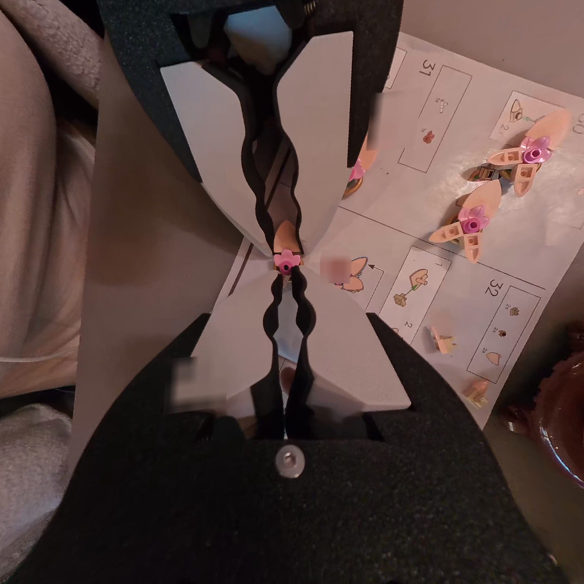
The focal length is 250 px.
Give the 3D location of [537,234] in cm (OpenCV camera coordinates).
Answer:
(13.7, -3.2, 13.6)

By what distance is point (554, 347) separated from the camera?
139mm

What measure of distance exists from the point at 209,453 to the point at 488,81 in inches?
8.32

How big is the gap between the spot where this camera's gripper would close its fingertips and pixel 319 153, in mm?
64

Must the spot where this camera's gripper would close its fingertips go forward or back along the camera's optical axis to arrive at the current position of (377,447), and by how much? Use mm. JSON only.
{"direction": "back", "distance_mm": 92}

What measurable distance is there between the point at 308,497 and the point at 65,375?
0.264m

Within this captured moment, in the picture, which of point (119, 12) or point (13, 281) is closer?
point (119, 12)

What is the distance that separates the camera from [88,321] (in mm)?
176

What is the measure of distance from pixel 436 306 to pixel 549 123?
0.105 meters

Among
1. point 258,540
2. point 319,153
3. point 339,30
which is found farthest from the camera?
point 319,153

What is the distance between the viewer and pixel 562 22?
0.129m

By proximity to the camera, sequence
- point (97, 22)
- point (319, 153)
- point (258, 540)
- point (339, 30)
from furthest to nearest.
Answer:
point (97, 22)
point (319, 153)
point (339, 30)
point (258, 540)

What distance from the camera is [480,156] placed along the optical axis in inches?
5.41

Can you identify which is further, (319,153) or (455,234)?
(455,234)

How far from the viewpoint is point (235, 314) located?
9.3 centimetres

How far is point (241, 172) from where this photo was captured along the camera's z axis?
0.355 ft

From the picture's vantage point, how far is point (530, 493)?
0.145m

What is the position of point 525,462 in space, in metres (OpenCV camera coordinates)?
(0.137, 0.101, 0.144)

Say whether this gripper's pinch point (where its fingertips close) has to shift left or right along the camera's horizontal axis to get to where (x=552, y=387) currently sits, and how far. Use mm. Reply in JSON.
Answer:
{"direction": "right", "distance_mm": 130}

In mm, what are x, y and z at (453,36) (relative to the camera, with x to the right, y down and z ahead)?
(90, -142, 136)

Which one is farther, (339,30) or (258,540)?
(339,30)

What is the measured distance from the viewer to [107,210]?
0.169m

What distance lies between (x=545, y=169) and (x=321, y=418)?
17.7cm

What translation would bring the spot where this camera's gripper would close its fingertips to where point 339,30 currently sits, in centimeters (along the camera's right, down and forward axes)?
(1.6, -7.0, -6.7)

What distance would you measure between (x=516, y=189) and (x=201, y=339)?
0.167 metres

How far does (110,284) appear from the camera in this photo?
0.565ft
